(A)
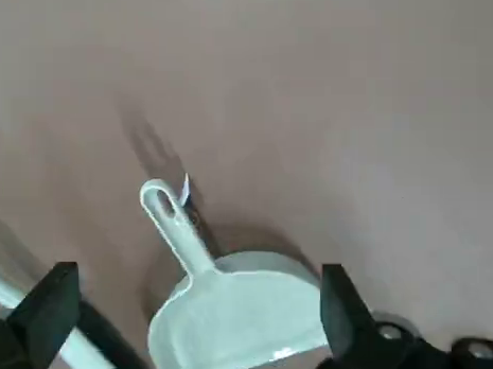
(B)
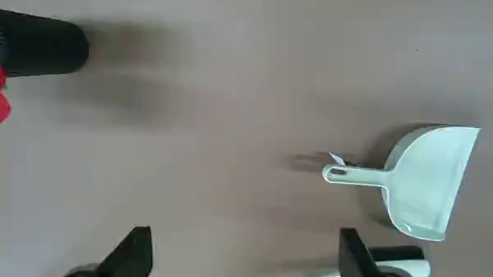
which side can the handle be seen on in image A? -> left
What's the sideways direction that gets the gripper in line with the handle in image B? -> right
